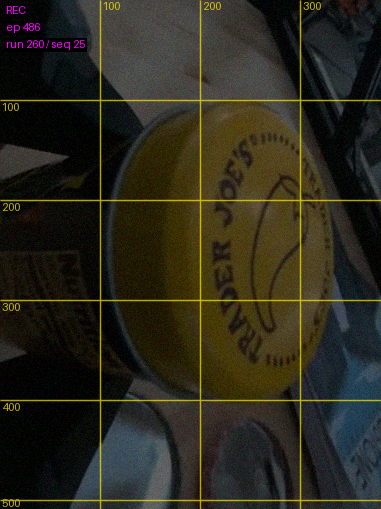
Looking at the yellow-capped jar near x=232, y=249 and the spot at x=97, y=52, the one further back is the spot at x=97, y=52.
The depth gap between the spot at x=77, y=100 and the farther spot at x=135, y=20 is 0.21 m.
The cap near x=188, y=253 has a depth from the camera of 0.05 m.
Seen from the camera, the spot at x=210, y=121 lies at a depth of 0.05 m.
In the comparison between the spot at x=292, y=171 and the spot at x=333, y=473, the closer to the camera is the spot at x=292, y=171.
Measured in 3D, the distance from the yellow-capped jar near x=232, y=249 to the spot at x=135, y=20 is 0.28 m.
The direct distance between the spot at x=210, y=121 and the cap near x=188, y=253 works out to 0.02 m.
